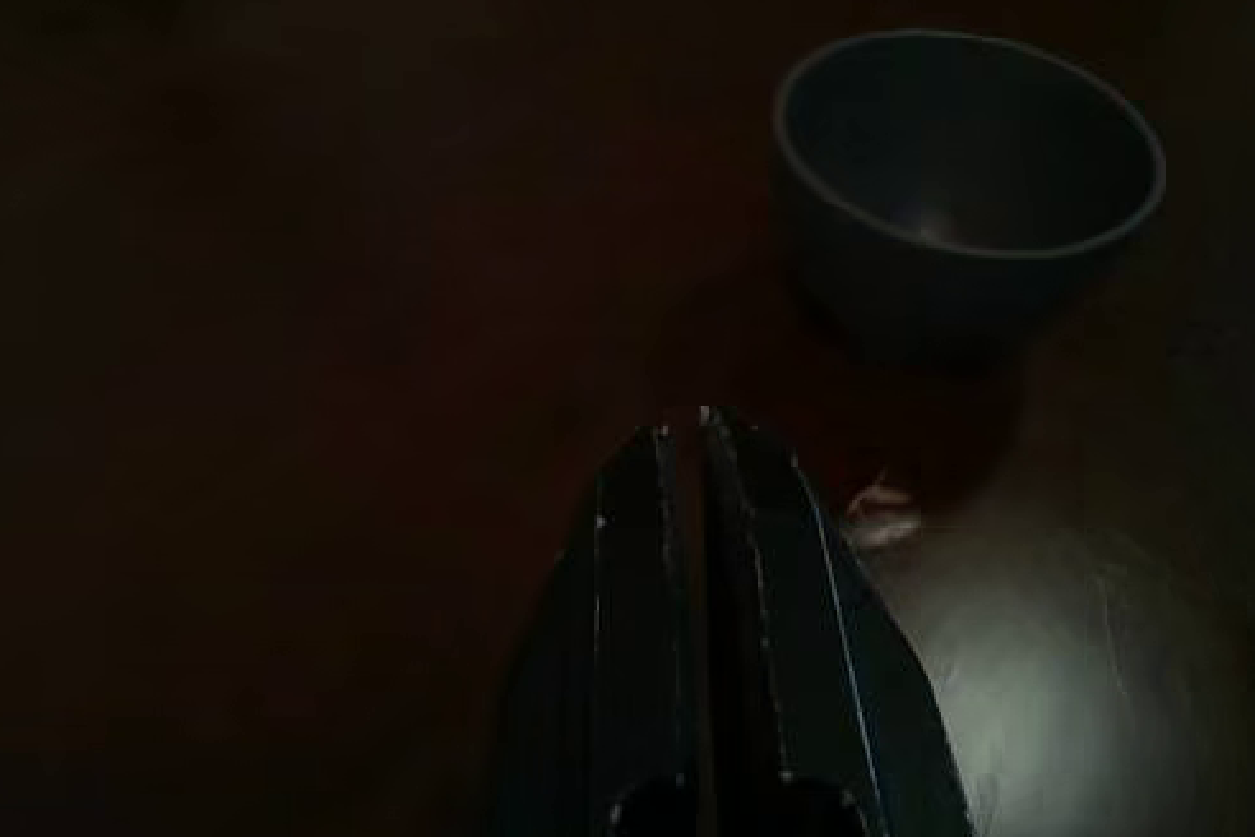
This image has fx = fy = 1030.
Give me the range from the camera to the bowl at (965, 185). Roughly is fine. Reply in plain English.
Seen from the camera, the bowl at (965, 185) lies at a depth of 0.27 m.

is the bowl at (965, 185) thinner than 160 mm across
yes

